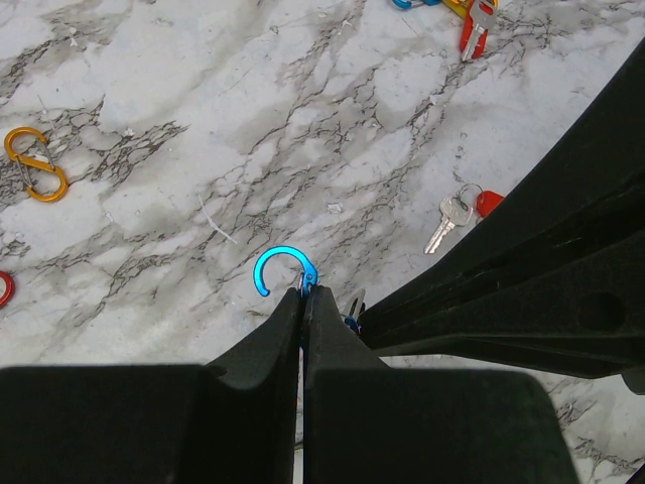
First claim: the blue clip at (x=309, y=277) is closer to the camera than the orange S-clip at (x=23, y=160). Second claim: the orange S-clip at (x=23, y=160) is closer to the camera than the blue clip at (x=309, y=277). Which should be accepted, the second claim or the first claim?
the first claim
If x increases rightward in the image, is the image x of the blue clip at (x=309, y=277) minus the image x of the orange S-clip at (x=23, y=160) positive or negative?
positive
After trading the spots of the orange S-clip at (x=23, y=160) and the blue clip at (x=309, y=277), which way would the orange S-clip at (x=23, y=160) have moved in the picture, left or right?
right
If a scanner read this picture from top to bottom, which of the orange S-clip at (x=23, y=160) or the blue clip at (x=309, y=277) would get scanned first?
the orange S-clip
